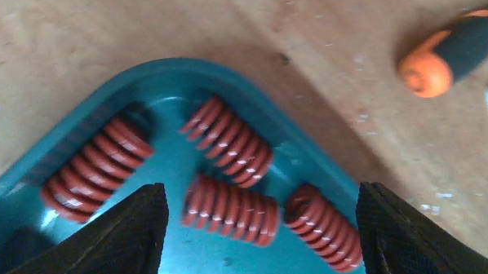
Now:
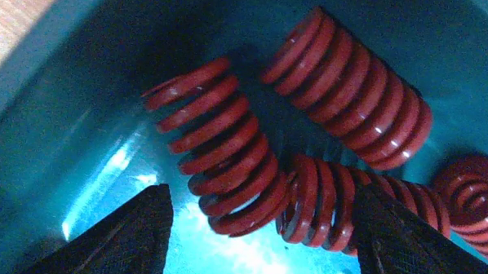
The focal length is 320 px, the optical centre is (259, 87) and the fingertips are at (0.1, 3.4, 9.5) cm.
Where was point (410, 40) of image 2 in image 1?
[256, 117]
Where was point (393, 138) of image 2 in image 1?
[249, 168]
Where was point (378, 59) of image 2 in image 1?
[247, 123]
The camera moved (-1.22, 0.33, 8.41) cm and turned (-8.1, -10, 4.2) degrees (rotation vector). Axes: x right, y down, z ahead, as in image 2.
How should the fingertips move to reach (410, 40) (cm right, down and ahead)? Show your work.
Match in image 1: (256, 117)
Lens distortion: small
Without the rotation = (256, 117) rotated by (8.1, 10, -4.2) degrees = (313, 70)
Shift in x = 313 - 410 = -97 px
Pixels from centre = 313 - 259 = 54 px
Depth = (focal length × move right - pixels from centre × move ahead) / shift = (320 × (-1.22) - 54 × 8.41) / (-97) = (-390.4 - 454.14) / (-97) = -844.54 / (-97) = 8.7 cm
Right of the camera = (x - centre x) × depth / focal length = (410 - 259) × 8.7 / 320 = 4.1 cm
Down from the camera = (y - centre y) × depth / focal length = (40 - 87) × 8.7 / 320 = -1.3 cm
From the fingertips = (right, down, depth) - fingertips = (4.1, -1.3, 8.7) - (0.1, 3.4, 9.5) = (4.0, -4.7, -0.8) cm
Is that point where the fingertips would close? no
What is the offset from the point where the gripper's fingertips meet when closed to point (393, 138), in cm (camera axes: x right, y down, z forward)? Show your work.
Match in image 1: (249, 168)
Lens distortion: small
Without the rotation = (249, 168) rotated by (8.1, 10, -4.2) degrees = (309, 120)
Shift in x = 309 - 393 = -84 px
Pixels from centre = 309 - 259 = 50 px
Depth = (focal length × move right - pixels from centre × move ahead) / shift = (320 × (-1.22) - 50 × 8.41) / (-84) = (-390.4 - 420.5) / (-84) = -810.9 / (-84) = 9.7 cm
Right of the camera = (x - centre x) × depth / focal length = (393 - 259) × 9.7 / 320 = 4.1 cm
Down from the camera = (y - centre y) × depth / focal length = (138 - 87) × 9.7 / 320 = 1.5 cm
From the fingertips = (right, down, depth) - fingertips = (4.1, 1.5, 9.7) - (0.1, 3.4, 9.5) = (4.0, -1.9, 0.2) cm
Is that point where the fingertips would close? maybe
